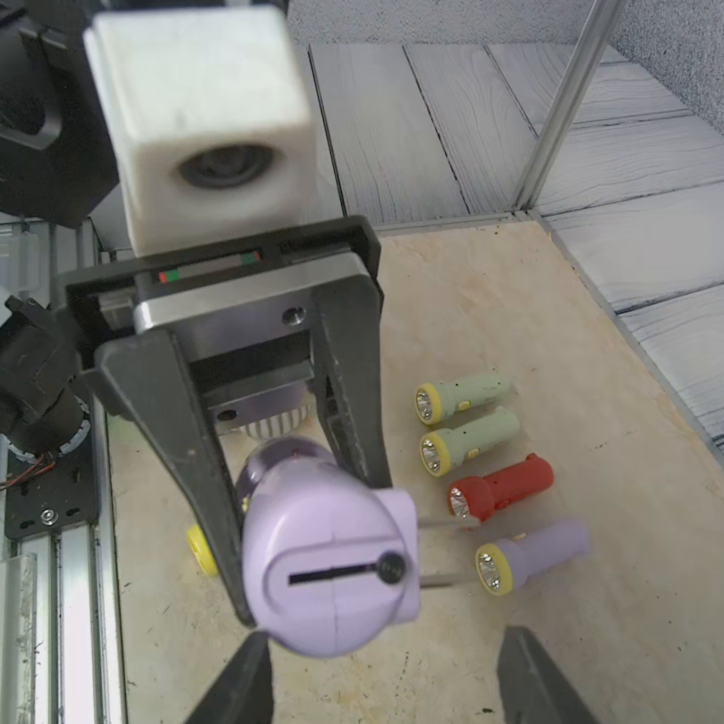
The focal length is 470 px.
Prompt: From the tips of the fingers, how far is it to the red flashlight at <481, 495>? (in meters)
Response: roughly 0.397 m

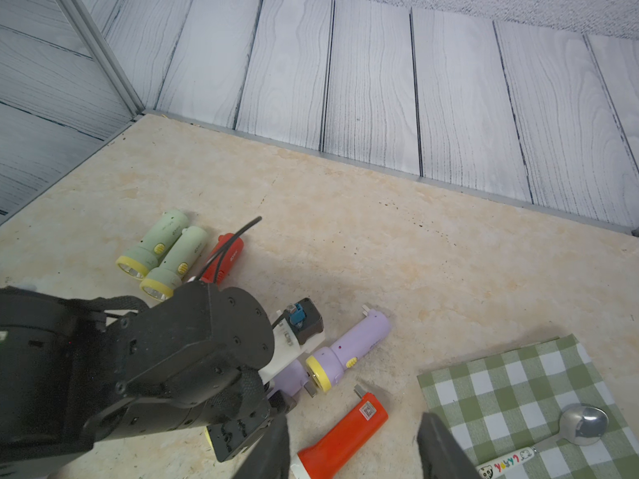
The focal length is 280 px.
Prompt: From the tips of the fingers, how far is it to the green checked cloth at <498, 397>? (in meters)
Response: roughly 0.315 m

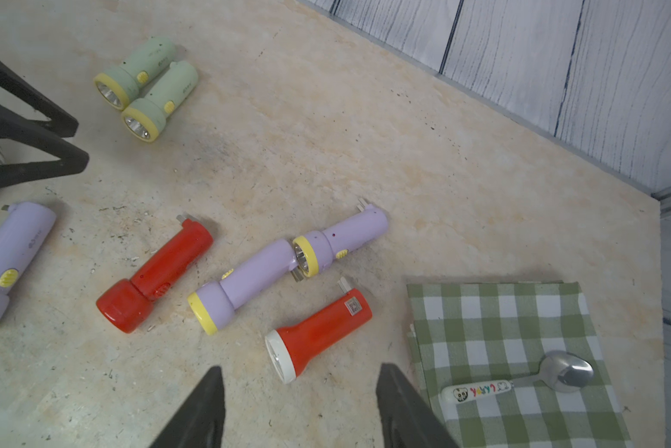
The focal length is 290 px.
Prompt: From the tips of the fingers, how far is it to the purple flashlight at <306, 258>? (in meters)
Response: roughly 0.222 m

